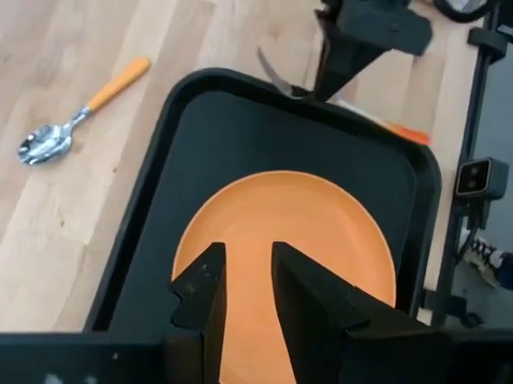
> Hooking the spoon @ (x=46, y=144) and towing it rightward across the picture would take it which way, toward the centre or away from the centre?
toward the centre
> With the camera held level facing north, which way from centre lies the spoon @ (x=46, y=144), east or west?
west
